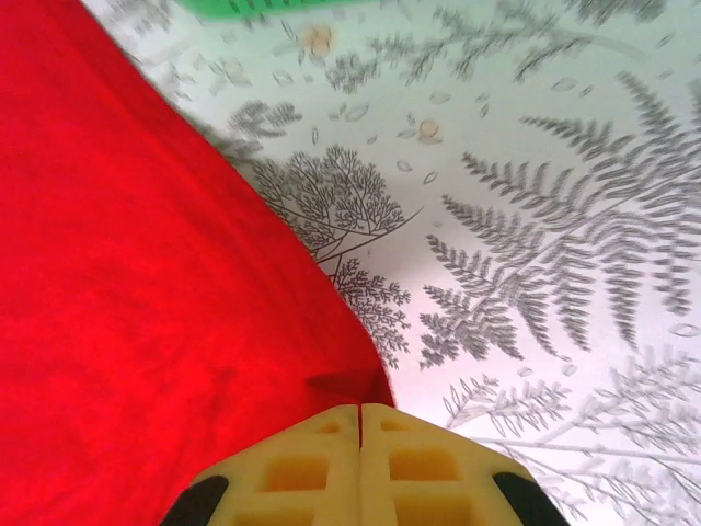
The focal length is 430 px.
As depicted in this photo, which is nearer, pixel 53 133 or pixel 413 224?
pixel 413 224

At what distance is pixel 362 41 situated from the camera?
0.190m

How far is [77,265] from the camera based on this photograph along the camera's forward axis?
195 mm

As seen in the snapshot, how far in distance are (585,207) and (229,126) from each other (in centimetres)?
15.8

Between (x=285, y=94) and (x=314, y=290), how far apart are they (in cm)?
9.0

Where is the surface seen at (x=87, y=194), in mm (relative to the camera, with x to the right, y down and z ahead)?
(-124, -32, 197)

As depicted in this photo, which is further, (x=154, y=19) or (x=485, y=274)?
(x=154, y=19)

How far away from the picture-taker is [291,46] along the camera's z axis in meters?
0.194

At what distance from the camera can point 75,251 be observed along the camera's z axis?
0.196m

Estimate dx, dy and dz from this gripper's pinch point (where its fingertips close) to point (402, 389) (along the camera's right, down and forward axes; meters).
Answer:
(0.019, 0.016, 0.082)

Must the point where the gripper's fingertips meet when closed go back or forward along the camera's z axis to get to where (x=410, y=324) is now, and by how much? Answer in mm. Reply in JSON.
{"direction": "forward", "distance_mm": 84}

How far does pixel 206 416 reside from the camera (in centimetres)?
18.3

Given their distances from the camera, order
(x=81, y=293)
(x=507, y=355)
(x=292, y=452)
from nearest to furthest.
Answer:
(x=292, y=452), (x=507, y=355), (x=81, y=293)

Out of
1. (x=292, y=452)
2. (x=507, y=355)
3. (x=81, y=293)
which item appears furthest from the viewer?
(x=81, y=293)

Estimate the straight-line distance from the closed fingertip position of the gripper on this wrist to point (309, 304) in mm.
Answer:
91

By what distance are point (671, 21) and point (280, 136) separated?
0.560 feet

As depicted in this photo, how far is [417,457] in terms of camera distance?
72 millimetres

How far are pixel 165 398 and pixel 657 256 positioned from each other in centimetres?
21.3

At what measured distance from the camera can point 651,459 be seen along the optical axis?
0.162 m

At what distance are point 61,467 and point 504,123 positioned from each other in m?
0.245

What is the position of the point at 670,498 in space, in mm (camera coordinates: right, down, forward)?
(120, 89, 160)

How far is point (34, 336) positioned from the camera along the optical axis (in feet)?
0.636

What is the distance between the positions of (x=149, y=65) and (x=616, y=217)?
0.219 m

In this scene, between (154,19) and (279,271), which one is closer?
(279,271)

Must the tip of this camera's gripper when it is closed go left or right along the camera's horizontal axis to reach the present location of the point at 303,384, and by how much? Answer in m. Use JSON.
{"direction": "left", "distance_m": 0.022}

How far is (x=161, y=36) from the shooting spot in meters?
0.202

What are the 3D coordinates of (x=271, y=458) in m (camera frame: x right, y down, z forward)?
(-0.014, 0.032, 0.070)
